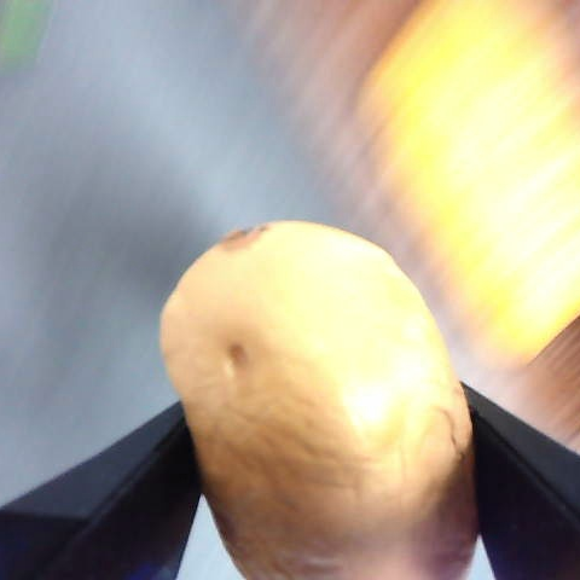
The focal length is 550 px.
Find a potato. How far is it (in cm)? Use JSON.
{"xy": [312, 373], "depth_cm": 9.8}
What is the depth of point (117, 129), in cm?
36.9
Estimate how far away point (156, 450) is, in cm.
12.5
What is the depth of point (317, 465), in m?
0.102
